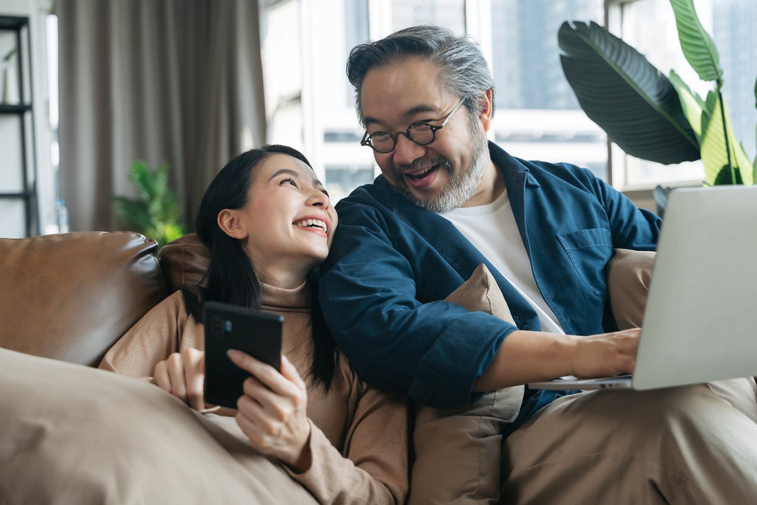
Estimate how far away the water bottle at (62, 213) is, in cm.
553.9
